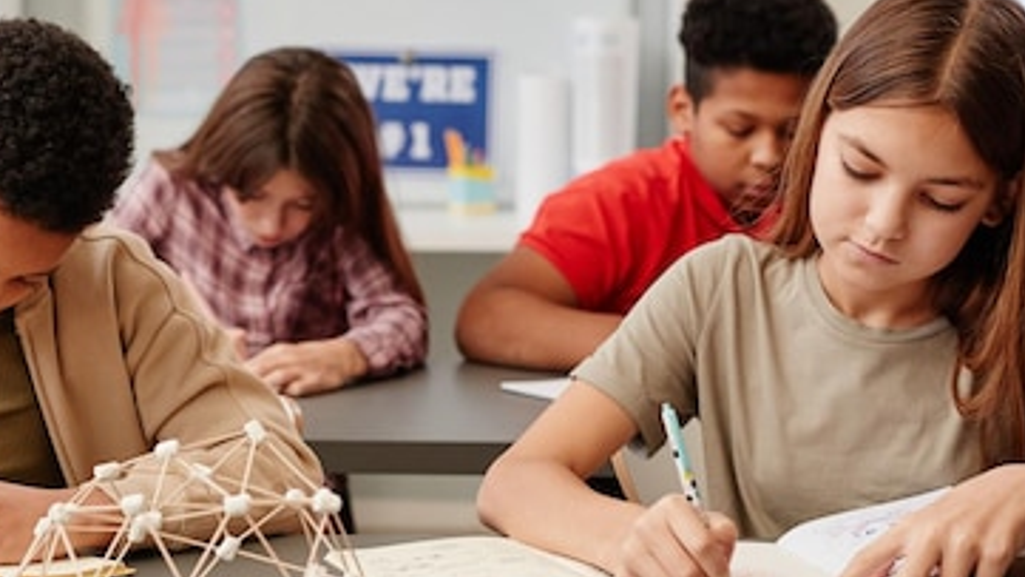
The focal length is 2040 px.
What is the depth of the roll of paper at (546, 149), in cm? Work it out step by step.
Edges: (523, 73), (523, 226)
True size ≈ 31.6 cm
Size in the image = 226 - 73 = 153 px
Distance = focal length * true size / size in the image = 2040 * 31.6 / 153 = 421.3 cm
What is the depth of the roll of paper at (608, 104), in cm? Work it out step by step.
Edges: (599, 16), (599, 165)
True size ≈ 30.6 cm
Size in the image = 165 - 16 = 149 px
Distance = focal length * true size / size in the image = 2040 * 30.6 / 149 = 419.0 cm
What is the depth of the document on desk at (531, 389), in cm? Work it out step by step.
Edges: (500, 386), (569, 383)
True size ≈ 8.9 cm
Size in the image = sqrt((569 - 500)^2 + (386 - 383)^2) = 69 px
Distance = focal length * true size / size in the image = 2040 * 8.9 / 69 = 263.1 cm
